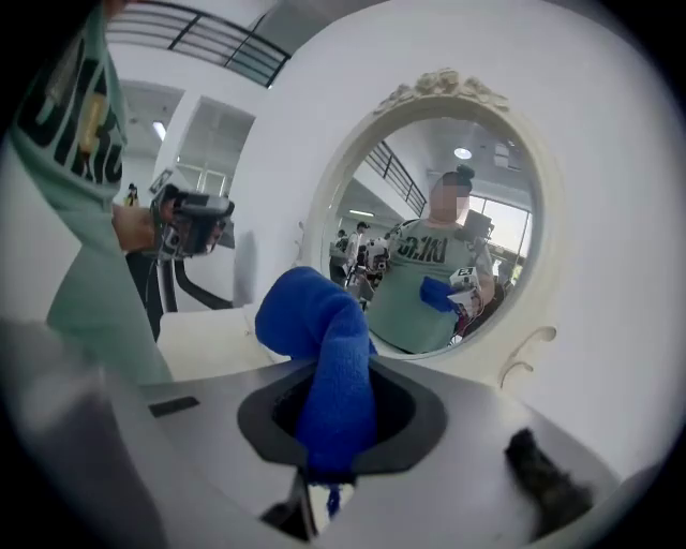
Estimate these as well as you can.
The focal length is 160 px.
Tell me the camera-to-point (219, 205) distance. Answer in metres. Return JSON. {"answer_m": 0.204}
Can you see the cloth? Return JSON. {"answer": true}
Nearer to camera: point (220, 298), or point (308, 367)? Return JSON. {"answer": "point (308, 367)"}
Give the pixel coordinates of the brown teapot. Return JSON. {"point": null}
